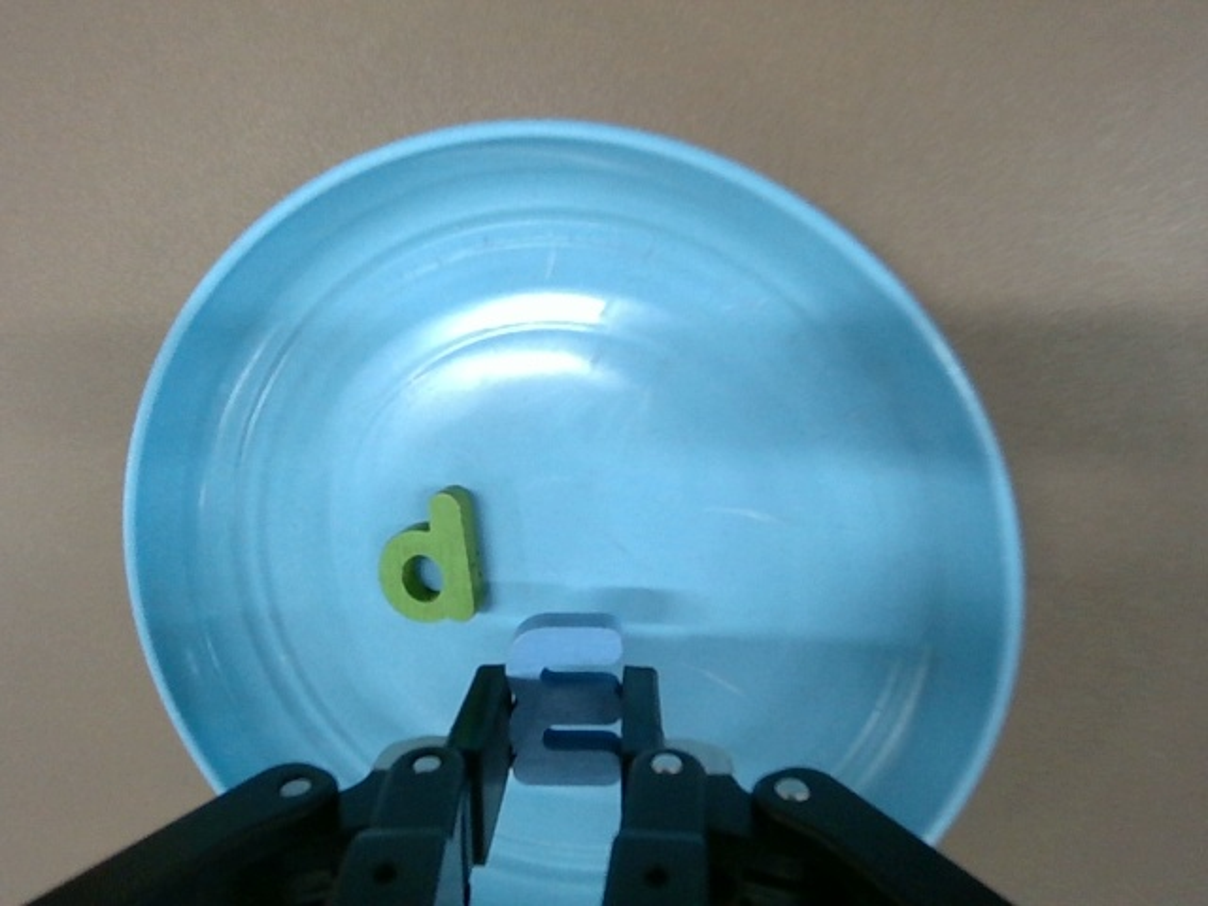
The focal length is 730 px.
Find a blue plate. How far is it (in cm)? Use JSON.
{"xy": [720, 442], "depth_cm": 16.8}
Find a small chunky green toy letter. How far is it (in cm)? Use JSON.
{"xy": [442, 538], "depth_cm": 17.6}
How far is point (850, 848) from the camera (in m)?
0.096
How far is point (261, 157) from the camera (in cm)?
17.6
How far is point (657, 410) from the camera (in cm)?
16.9
